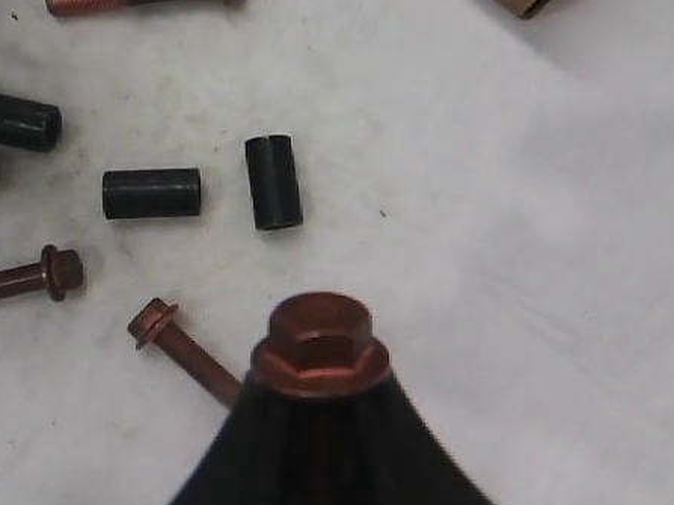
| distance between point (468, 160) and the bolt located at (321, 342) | 0.197 metres |
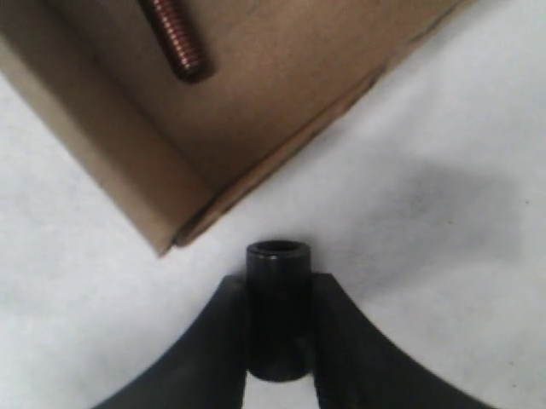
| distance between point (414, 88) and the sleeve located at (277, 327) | 0.080 metres |
